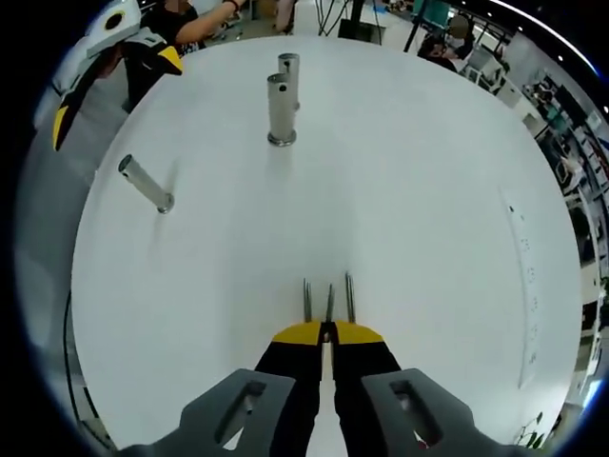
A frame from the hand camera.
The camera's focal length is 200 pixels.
What is the depth value of the spot at <408, 167>?
Options: 7 inches | 12 inches | 20 inches | 33 inches
Answer: 7 inches
What is the depth value of the spot at <273, 218>?
Options: 11 inches | 20 inches | 6 inches | 37 inches
Answer: 6 inches
What is the depth value of the spot at <423, 143>?
Options: 8 inches | 12 inches | 5 inches
Answer: 8 inches
What is the depth value of the spot at <175, 129>?
Options: 4 inches | 7 inches
Answer: 7 inches
What is the depth value of the spot at <305, 146>?
Options: 7 inches | 4 inches
Answer: 7 inches
What is the depth value of the spot at <324, 130>?
Options: 2 inches | 1 inch | 7 inches | 4 inches
Answer: 7 inches
What's the distance to the spot at <280, 310> from the camera position?
Options: 5 inches | 3 inches
Answer: 5 inches
